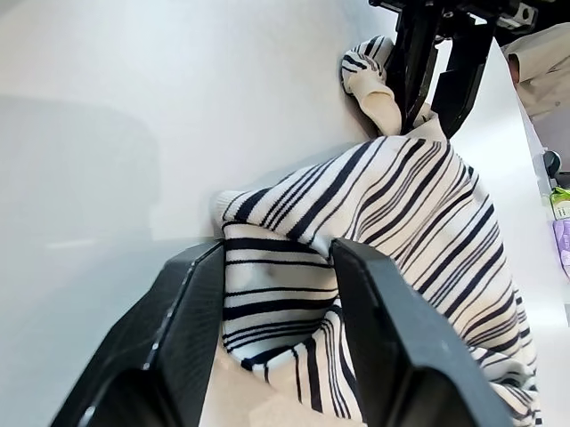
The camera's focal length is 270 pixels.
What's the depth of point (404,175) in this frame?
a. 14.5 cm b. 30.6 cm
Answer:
a.
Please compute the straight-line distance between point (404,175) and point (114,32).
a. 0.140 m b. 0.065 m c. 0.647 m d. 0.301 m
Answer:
a.
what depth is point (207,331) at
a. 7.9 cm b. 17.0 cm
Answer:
a.
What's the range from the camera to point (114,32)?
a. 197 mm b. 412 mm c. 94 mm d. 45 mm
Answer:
c.
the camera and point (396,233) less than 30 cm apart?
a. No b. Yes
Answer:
b.
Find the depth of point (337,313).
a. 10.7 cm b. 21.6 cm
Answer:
a.
